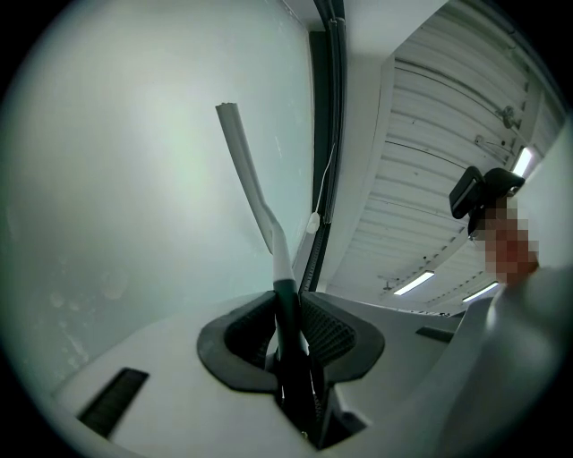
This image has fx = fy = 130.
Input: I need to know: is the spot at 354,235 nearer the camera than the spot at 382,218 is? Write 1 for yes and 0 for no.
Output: 0
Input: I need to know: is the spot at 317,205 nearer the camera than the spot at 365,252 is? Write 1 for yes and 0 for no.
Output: 1
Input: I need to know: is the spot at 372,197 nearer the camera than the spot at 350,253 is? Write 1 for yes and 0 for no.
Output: 1
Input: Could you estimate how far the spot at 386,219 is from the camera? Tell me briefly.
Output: It's about 1.67 m away.
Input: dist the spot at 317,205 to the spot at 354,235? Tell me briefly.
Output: That's roughly 1.76 m.
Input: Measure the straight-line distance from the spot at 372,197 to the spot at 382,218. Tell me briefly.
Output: They're about 0.41 m apart.
